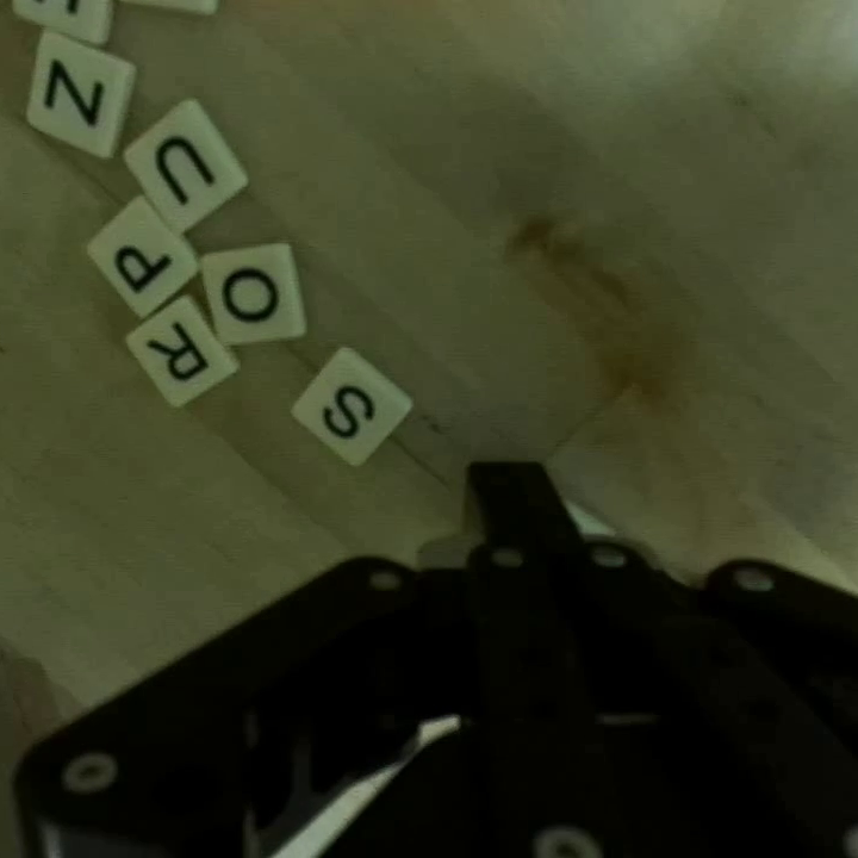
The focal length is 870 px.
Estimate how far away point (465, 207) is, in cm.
15.8
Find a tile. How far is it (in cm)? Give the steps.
Pixel: (350, 409)
Opposite edges: (316, 376), (386, 437)
Apparent size = sqrt((386 - 316)^2 + (437 - 376)^2) = 93 px
Actual size ≈ 1.9 cm
Distance from the camera = focal length * actual size / apparent size = 870 * 1.9 / 93 = 17.8 cm
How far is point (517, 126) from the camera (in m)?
0.151
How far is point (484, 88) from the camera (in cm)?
15.0
